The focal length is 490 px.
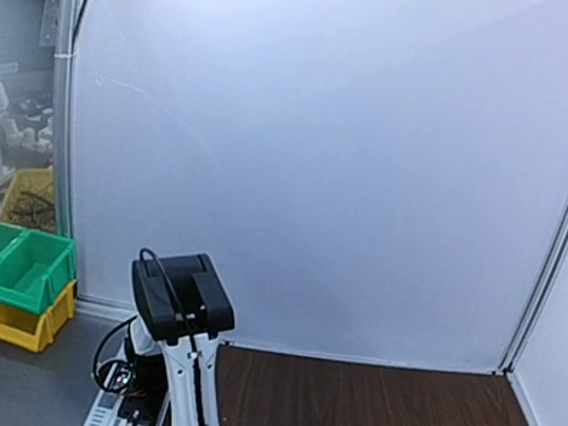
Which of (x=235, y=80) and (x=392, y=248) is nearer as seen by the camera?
(x=235, y=80)

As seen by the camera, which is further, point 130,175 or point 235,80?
point 130,175

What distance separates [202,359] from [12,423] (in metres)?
0.460

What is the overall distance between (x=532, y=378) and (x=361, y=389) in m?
0.389

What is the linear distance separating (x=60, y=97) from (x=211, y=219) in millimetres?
373

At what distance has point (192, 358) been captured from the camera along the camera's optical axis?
1.609 feet

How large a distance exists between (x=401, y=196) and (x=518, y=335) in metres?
0.454

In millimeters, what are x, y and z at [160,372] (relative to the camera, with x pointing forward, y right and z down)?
(781, -214, 267)

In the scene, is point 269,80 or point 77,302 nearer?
point 269,80

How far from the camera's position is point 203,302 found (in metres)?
0.505

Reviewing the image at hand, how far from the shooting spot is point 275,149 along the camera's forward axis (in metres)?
0.859

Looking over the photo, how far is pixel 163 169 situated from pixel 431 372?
2.249 ft

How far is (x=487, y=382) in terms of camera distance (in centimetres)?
95.0

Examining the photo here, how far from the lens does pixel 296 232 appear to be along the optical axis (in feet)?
3.025

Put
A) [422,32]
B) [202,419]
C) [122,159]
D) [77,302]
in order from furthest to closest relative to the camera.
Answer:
[77,302] > [122,159] > [422,32] > [202,419]

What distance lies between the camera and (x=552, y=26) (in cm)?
73.0

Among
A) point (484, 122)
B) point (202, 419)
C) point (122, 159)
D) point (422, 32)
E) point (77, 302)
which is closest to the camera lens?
point (202, 419)

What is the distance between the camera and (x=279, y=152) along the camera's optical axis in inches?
33.94

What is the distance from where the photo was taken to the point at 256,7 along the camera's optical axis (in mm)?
761

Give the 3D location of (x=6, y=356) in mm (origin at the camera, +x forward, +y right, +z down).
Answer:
(812, -546, 267)

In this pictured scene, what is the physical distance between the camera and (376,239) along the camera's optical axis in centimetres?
92.1

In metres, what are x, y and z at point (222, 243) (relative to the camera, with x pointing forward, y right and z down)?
(0.941, -0.120, 0.059)

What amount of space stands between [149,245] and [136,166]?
163mm
